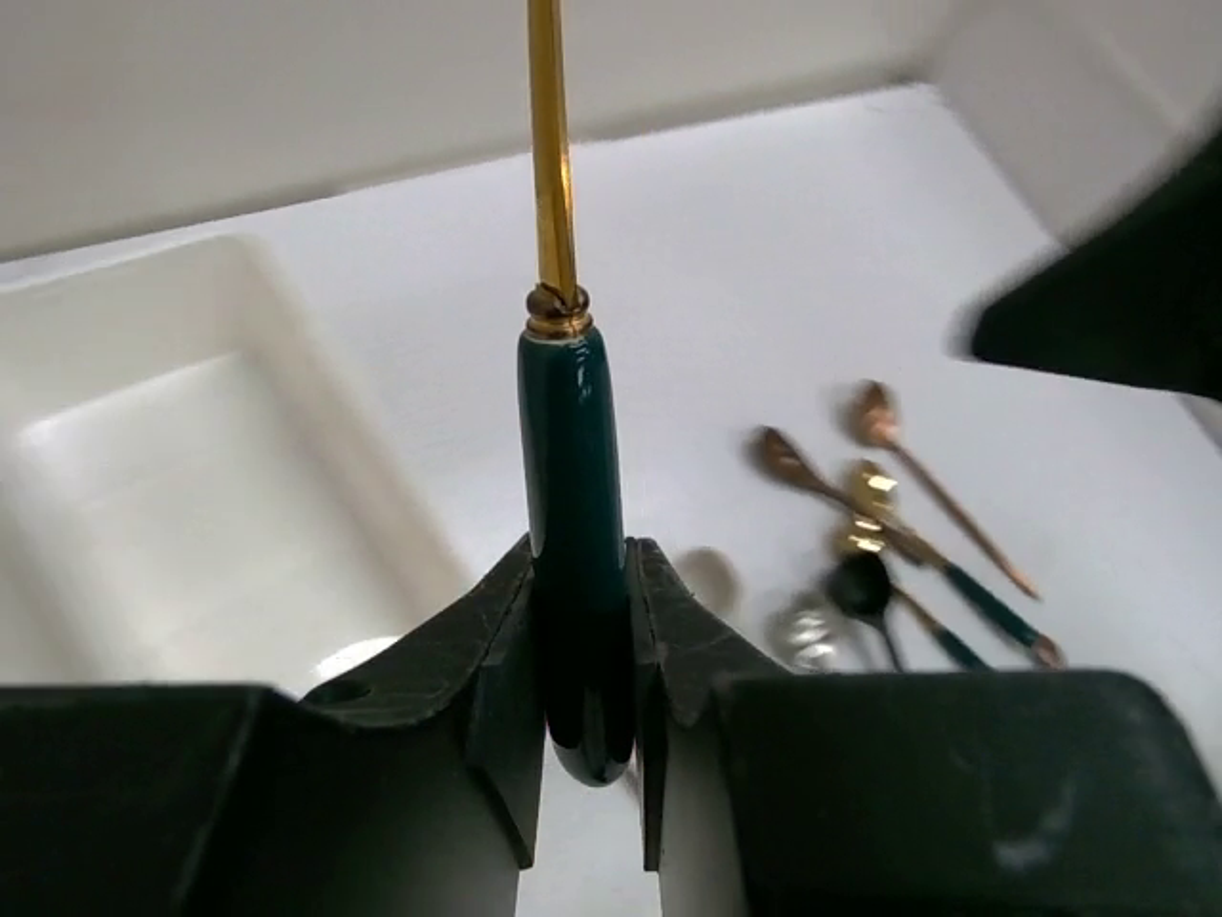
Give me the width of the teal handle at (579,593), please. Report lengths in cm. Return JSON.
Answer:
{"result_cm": 1.3}
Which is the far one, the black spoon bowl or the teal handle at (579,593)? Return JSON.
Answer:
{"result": "black spoon bowl"}
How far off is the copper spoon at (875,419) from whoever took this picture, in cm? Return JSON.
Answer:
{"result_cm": 57.3}
